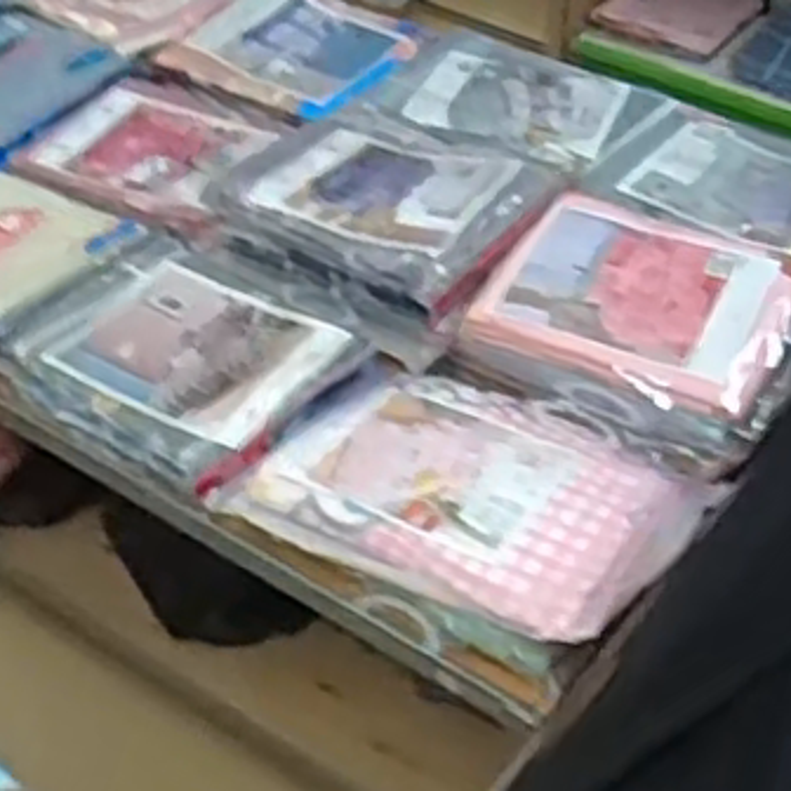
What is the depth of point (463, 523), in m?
1.29
